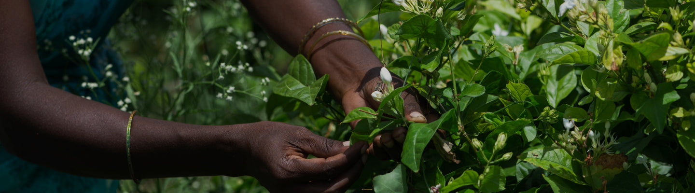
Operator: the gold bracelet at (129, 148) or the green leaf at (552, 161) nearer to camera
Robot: the green leaf
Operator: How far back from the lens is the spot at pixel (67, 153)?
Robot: 65.1 cm
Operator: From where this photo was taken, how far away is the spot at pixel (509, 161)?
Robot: 55.7 cm
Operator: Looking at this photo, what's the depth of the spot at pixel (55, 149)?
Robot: 65.1 cm
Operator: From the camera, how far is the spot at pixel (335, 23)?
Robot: 71.8 cm
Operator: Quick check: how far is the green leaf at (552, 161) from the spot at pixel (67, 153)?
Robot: 43.6 cm
